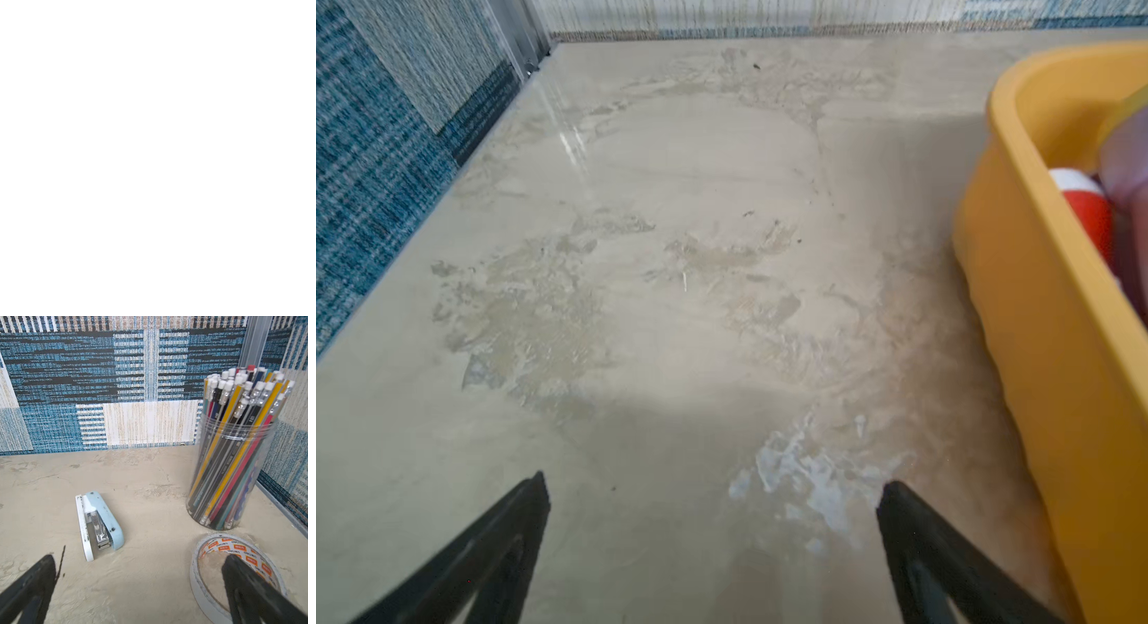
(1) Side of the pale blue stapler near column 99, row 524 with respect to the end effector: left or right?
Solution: Left.
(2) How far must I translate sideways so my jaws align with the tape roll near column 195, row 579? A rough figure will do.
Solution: 6 centimetres to the right.
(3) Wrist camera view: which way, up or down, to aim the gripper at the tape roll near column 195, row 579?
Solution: Down.
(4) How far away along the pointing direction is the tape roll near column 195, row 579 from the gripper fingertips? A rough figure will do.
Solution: Roughly 5 centimetres.
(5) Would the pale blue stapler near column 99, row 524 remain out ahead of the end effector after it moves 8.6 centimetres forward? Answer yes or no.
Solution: Yes.
